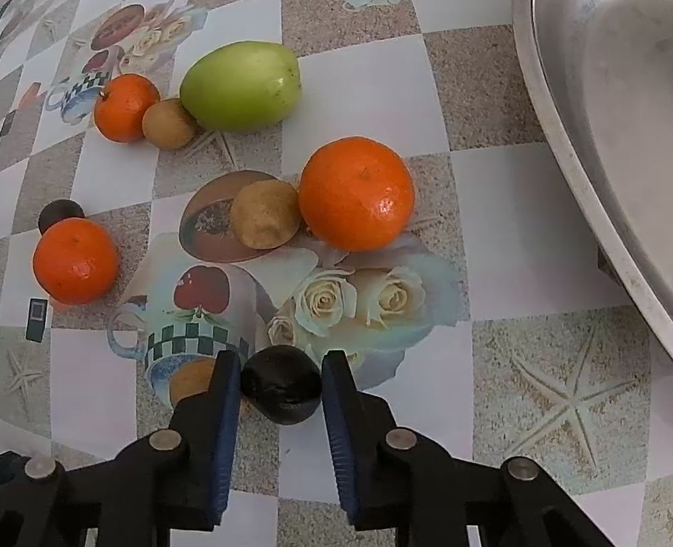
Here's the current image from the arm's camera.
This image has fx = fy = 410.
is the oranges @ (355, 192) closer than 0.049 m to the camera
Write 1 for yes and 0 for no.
0
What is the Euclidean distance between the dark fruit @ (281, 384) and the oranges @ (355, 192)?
around 0.061 m
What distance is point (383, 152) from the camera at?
around 0.121 m
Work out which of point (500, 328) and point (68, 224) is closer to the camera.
point (500, 328)
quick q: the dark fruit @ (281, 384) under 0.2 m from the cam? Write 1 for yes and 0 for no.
1
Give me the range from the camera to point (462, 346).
around 0.128 m
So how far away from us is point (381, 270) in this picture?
around 0.140 m
